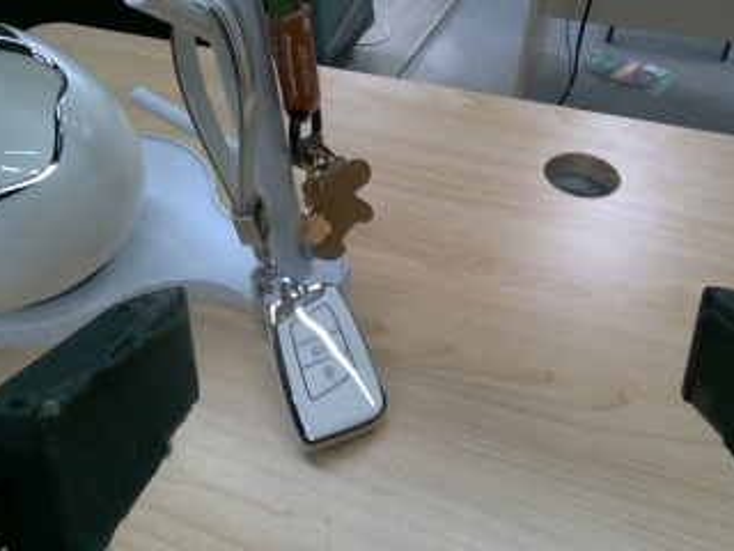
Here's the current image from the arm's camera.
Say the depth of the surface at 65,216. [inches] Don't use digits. Eight inches.
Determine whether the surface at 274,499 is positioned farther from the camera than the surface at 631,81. No.
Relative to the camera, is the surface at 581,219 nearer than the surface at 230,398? No.
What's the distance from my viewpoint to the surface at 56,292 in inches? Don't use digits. Nine inches.
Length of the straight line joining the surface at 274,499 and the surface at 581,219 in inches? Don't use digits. Nine inches.
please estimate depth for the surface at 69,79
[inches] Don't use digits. Nine inches.
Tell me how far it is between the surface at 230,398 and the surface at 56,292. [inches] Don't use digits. Four inches.
